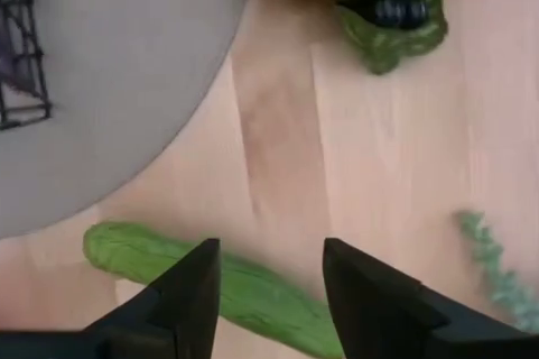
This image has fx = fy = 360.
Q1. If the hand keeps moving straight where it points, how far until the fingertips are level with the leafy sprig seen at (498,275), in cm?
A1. 11.2 cm more.

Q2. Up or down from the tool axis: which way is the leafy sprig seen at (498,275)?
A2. The gripper should go down.

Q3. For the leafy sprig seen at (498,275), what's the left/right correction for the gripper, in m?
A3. About 0.173 m right, I think.

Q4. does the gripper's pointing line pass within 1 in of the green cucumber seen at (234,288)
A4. no

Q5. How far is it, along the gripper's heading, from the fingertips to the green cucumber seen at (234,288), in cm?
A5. Estimated 7.1 cm.

